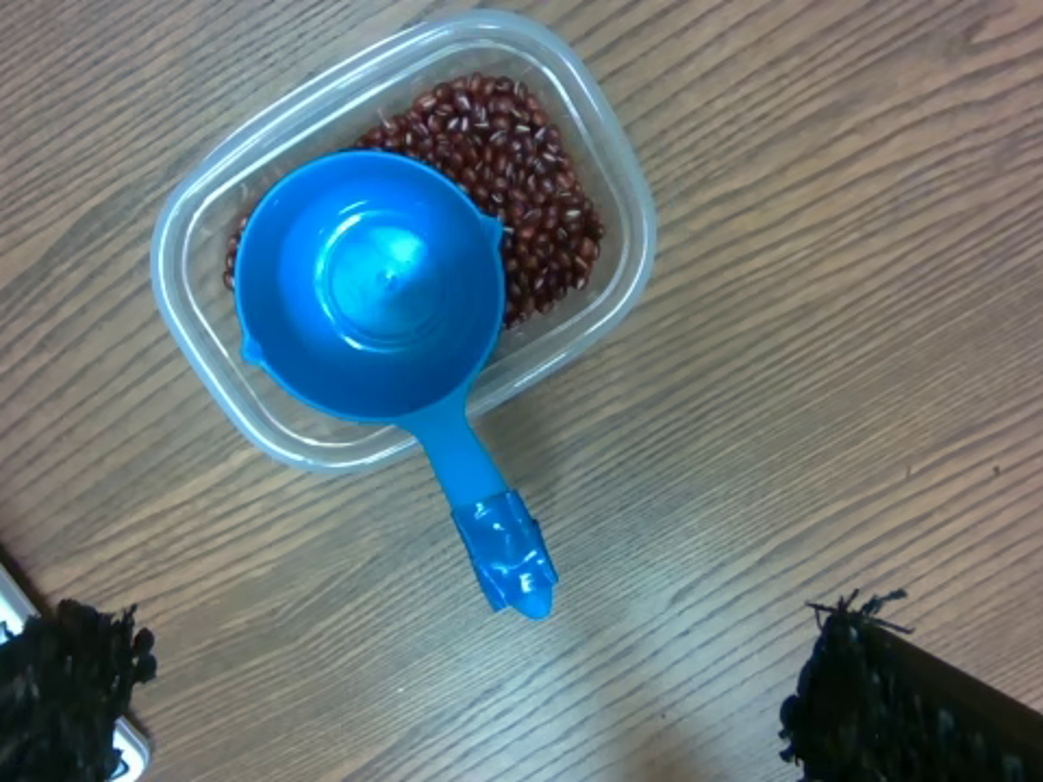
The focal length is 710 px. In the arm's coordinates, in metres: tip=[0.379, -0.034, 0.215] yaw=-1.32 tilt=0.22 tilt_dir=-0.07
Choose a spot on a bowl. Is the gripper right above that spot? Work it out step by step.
Bowl: pixel (487, 42)
Going straight down, the gripper lands at: (445, 398)
Offset right in the image ≈ 0.013 m
Offset up in the image ≈ 0.112 m
Image right, in the arm's axes = (cos(yaw), sin(yaw)) = (cos(-1.32), sin(-1.32)) = (0.248, -0.969)
Image up, in the arm's axes = (-sin(yaw), cos(yaw)) = (0.969, 0.248)
Move = offset right · image right + offset up · image up = 0.013 · (0.248, -0.969) + 0.112 · (0.969, 0.248) = (0.112, 0.015) m
Target = tip + move = (0.379, -0.034) + (0.112, 0.015) = (0.491, -0.019) m
Length of the move = √(0.112² + 0.015²) = 0.113 m
Lined up (within 0.02 m)? 0.113 ≥ 0.02, so no
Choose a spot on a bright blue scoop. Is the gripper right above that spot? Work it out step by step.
Bright blue scoop: pixel (366, 268)
Going straight down, the gripper lands at: (445, 398)
Offset right in the image ≈ -0.029 m
Offset up in the image ≈ 0.039 m
Image right, in the arm's axes = (cos(yaw), sin(yaw)) = (cos(-1.32), sin(-1.32)) = (0.248, -0.969)
Image up, in the arm's axes = (-sin(yaw), cos(yaw)) = (0.969, 0.248)
Move = offset right · image right + offset up · image up = -0.029 · (0.248, -0.969) + 0.039 · (0.969, 0.248) = (0.031, 0.038) m
Target = tip + move = (0.379, -0.034) + (0.031, 0.038) = (0.410, 0.004) m
Length of the move = √(0.031² + 0.038²) = 0.049 m
Lined up (within 0.02 m)? 0.049 ≥ 0.02, so no
